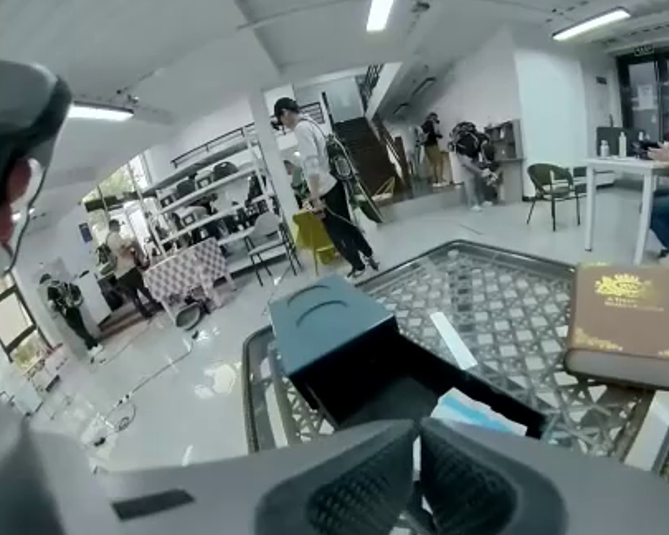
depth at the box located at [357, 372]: 314 millimeters.
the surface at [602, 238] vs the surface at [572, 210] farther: The surface at [572, 210].
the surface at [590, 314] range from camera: 184 millimeters.
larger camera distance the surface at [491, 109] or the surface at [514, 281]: The surface at [491, 109].
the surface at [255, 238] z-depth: 3586 millimeters.
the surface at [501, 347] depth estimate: 274 millimeters.
